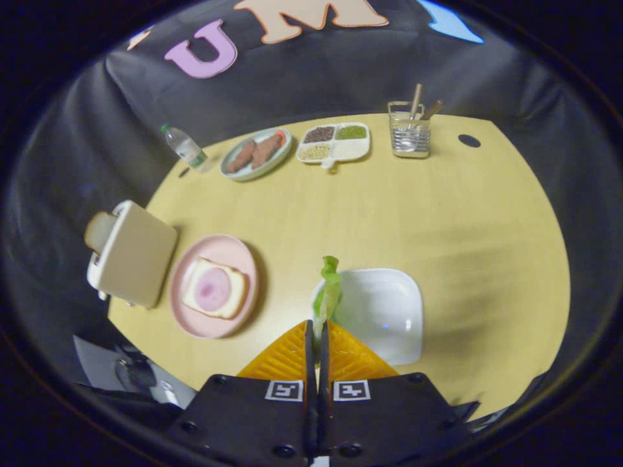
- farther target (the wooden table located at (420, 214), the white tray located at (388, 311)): the wooden table
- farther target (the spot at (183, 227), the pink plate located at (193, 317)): the spot at (183, 227)
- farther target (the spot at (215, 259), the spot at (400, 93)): the spot at (400, 93)
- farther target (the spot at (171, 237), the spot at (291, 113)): the spot at (291, 113)
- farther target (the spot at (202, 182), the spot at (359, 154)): the spot at (202, 182)
